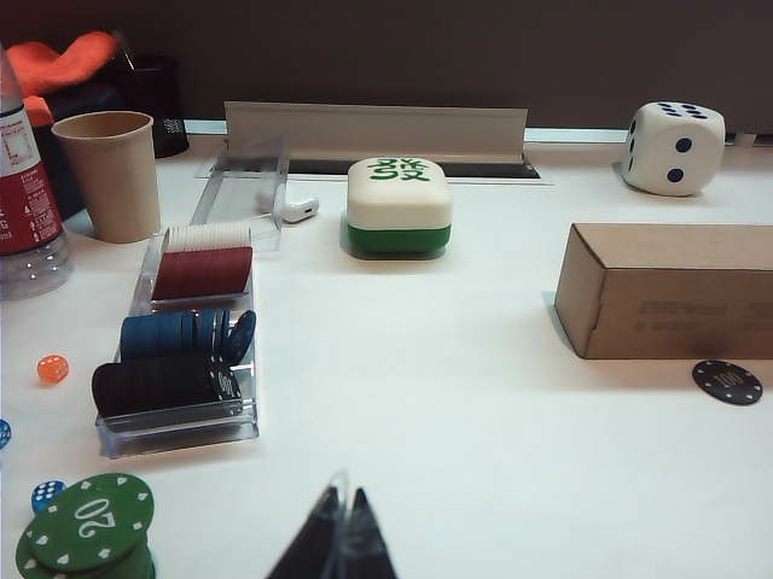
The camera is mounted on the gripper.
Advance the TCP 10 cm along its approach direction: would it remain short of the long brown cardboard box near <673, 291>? Yes
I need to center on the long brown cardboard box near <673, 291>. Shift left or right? right
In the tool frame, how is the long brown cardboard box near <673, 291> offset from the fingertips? 17.3 cm to the right, 8.1 cm down and 22.6 cm forward
